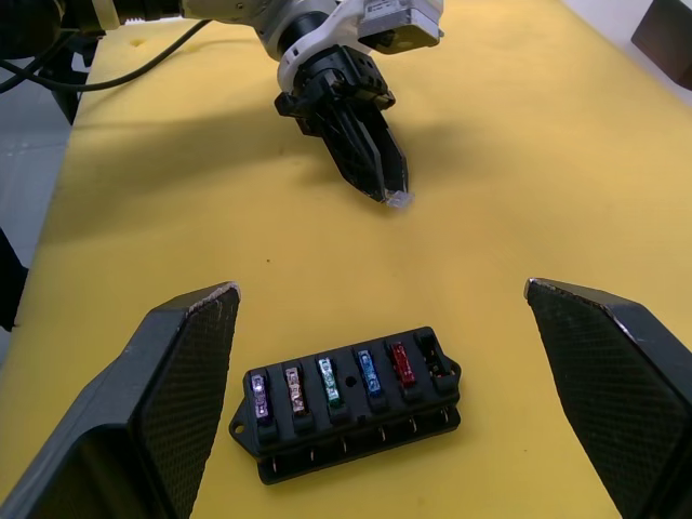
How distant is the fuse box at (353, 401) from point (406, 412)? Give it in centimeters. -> 2.4 cm
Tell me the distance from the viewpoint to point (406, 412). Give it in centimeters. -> 18.7 cm
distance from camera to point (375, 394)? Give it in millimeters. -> 188 mm
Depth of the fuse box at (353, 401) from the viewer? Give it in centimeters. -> 18.9 cm
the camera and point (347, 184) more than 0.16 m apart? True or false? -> True
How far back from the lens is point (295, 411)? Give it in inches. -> 7.2 in
